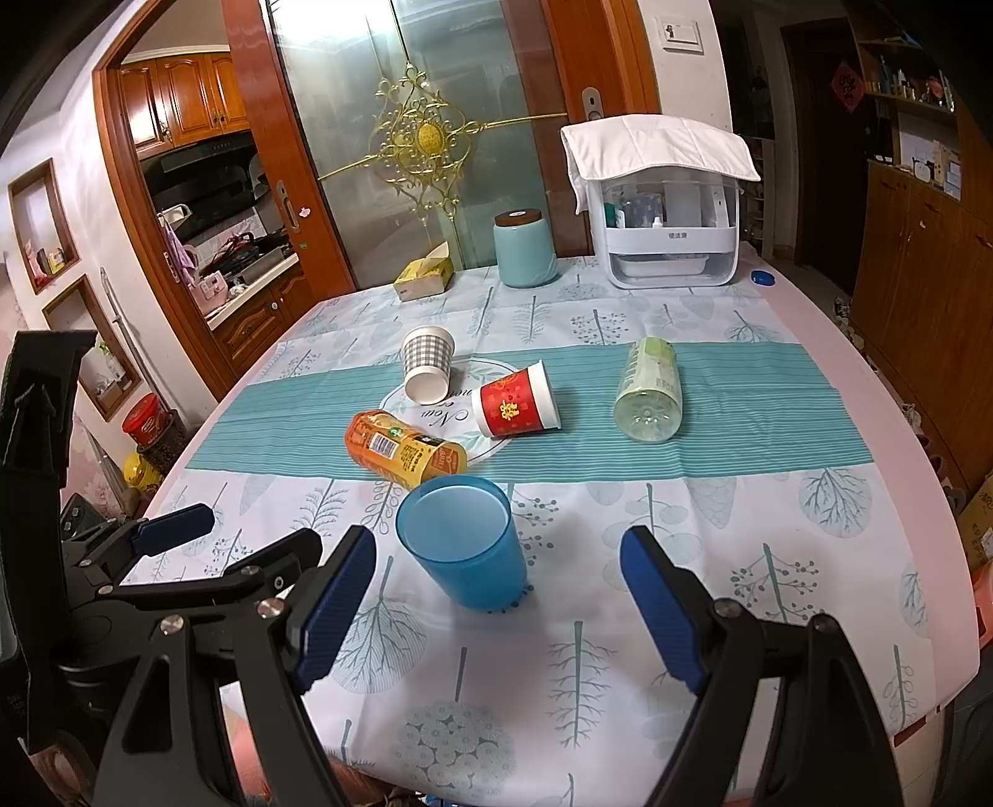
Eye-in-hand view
(1) Of the two, the box at (426, 275) and the blue plastic cup, which one is farther back?
Solution: The box, by depth.
(2) Quick check: width of the blue plastic cup?
Solution: 0.063 metres wide.
(3) At what distance from the camera does the teal jar appear?
Solution: About 0.626 metres from the camera.
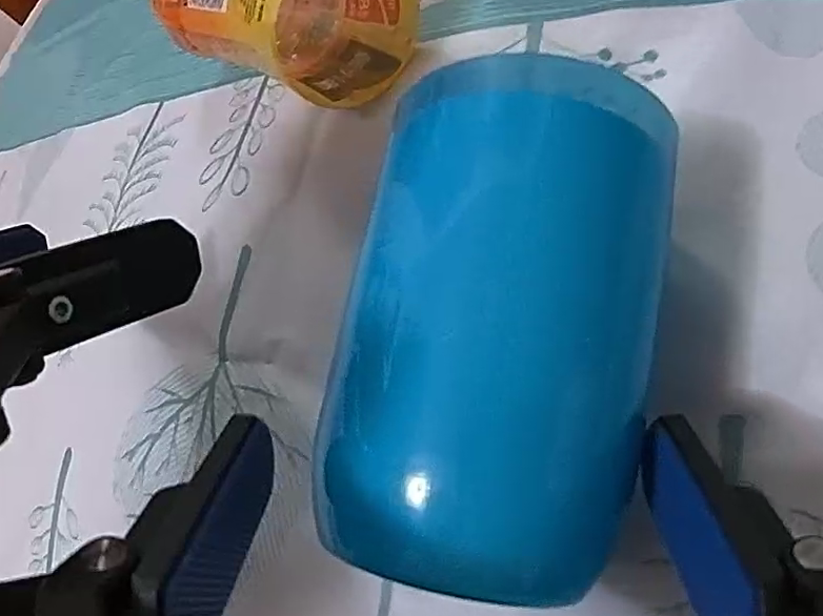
(4) At what distance from the camera does the blue plastic cup at (486, 391) appear?
Solution: About 0.103 metres from the camera.
